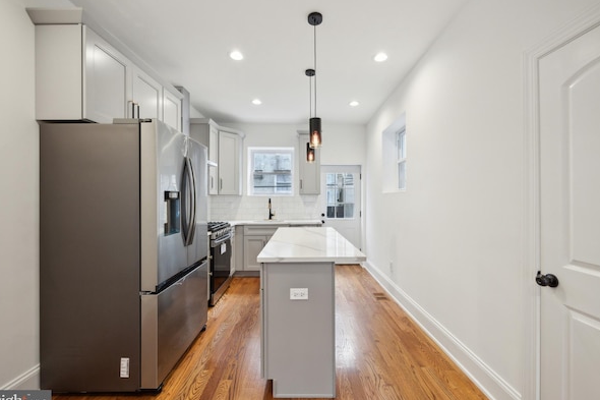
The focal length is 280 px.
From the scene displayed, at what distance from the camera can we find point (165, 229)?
2.02m

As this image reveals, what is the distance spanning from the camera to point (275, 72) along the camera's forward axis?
10.8ft

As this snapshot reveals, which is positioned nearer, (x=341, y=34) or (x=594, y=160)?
(x=594, y=160)

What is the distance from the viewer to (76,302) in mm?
1895

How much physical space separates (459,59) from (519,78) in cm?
74

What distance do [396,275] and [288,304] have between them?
232 cm

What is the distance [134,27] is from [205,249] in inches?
81.7

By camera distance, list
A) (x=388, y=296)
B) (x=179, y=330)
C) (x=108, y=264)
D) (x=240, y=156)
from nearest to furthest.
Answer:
(x=108, y=264)
(x=179, y=330)
(x=388, y=296)
(x=240, y=156)

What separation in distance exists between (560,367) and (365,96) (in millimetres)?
3557

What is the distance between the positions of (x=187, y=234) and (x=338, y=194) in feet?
12.5

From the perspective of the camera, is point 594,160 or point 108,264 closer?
point 594,160

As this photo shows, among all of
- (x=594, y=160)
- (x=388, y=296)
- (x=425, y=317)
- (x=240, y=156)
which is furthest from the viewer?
(x=240, y=156)

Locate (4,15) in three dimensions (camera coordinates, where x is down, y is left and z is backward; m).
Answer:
(-1.08, 1.73, -1.68)

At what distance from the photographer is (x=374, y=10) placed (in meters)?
2.18

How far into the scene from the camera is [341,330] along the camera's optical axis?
2.83 metres

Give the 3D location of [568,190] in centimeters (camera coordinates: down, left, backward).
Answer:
(-4, -126, -129)

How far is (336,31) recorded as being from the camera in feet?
8.04

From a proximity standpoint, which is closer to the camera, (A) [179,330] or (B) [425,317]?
(A) [179,330]

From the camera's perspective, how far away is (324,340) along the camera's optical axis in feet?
6.03

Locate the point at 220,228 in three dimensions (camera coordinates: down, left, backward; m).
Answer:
(0.37, 1.04, -3.72)

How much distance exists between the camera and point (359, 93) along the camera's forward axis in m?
3.91

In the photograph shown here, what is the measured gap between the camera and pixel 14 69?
174 cm

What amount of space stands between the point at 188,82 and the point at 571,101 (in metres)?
3.69
